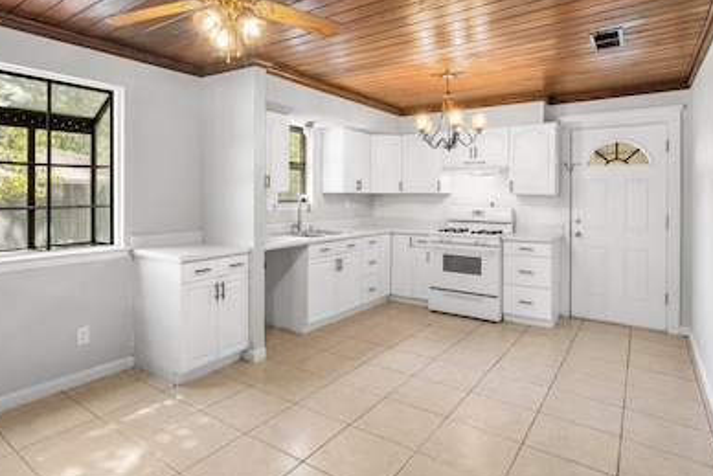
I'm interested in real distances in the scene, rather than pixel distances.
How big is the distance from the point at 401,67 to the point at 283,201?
2.07 m

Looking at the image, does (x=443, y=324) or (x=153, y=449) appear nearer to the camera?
(x=153, y=449)

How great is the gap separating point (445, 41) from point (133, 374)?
11.1 feet

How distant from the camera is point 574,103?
16.7 feet

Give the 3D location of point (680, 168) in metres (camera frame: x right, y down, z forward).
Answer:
(3.09, -0.70, 4.65)

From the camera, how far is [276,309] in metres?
4.75

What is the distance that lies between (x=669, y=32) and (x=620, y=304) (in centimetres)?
280

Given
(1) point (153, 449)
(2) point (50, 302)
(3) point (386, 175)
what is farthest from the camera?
(3) point (386, 175)

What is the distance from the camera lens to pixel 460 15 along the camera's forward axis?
9.16 ft

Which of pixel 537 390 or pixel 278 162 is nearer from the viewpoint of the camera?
pixel 537 390

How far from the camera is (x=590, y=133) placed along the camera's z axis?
500 centimetres

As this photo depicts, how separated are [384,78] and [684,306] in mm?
3571

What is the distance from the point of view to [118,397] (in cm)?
308

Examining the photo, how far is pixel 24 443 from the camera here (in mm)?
2503

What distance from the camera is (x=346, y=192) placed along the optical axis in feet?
18.1

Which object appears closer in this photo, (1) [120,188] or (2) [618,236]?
(1) [120,188]

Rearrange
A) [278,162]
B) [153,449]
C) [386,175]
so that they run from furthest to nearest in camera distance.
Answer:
[386,175]
[278,162]
[153,449]

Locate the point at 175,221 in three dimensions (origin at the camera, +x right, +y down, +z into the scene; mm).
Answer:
(-1552, -154, 3836)

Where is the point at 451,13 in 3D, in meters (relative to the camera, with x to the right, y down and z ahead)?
(0.56, -1.37, 2.76)

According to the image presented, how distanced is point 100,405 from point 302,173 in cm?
330

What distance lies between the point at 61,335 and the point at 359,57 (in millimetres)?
3000

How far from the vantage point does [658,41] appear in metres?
3.37

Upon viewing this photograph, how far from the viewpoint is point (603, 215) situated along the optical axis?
5.01 metres
